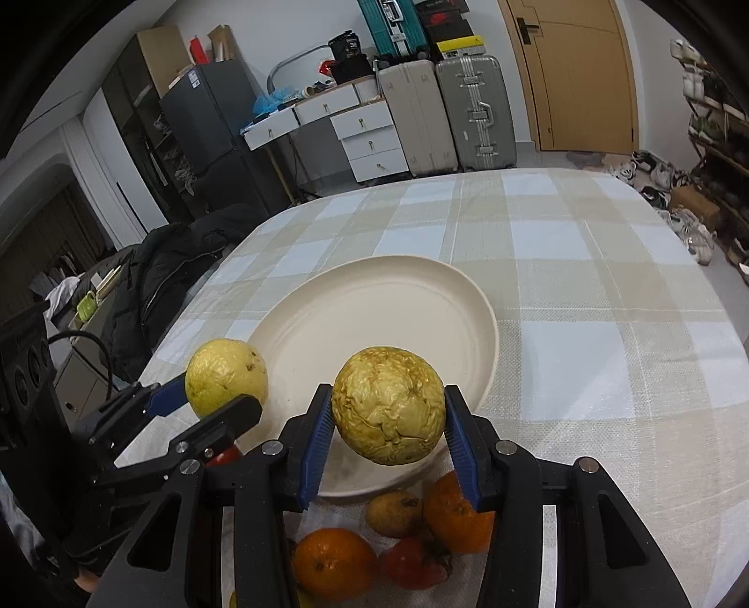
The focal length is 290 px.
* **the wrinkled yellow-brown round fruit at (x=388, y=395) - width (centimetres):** 4.3
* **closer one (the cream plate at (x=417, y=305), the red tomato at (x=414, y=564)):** red tomato
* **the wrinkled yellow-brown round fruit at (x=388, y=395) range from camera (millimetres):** 99
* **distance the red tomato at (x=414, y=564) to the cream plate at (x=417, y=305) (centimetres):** 18.4
